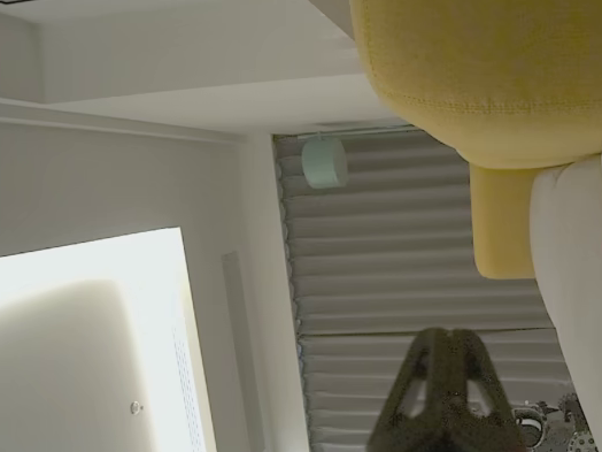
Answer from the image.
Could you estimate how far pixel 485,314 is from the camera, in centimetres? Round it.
374cm
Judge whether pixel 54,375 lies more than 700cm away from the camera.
no
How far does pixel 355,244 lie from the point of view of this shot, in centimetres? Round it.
405cm
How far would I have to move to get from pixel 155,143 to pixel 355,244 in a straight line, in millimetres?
1398mm
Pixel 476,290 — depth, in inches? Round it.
148in
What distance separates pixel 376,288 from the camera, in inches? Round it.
158in
